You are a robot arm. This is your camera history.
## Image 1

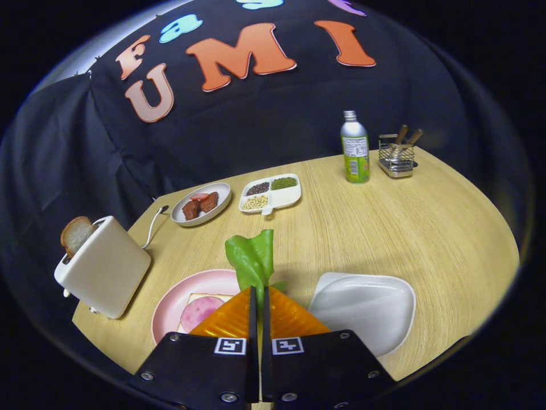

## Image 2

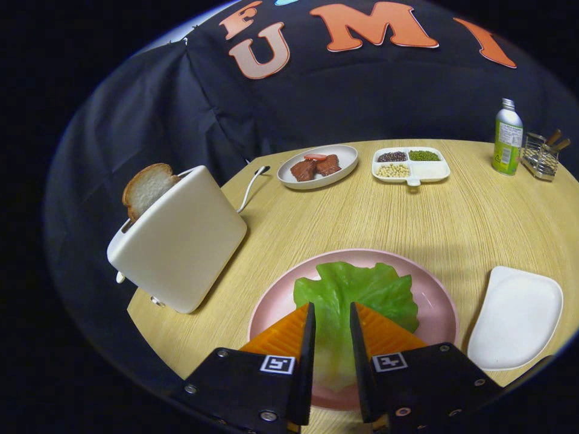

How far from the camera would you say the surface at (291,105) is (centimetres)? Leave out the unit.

68.6

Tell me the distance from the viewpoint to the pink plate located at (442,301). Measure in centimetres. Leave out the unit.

12.2

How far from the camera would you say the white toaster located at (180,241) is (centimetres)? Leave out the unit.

23.8

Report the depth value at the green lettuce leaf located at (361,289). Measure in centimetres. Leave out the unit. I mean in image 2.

15.3

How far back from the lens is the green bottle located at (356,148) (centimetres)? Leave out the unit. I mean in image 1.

35.1

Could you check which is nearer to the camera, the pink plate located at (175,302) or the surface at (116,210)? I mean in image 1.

pink plate located at (175,302)

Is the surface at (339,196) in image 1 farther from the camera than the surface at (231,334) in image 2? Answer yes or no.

Yes.

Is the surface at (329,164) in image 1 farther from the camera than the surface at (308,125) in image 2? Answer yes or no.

No.

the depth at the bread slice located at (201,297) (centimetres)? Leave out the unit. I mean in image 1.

22.6

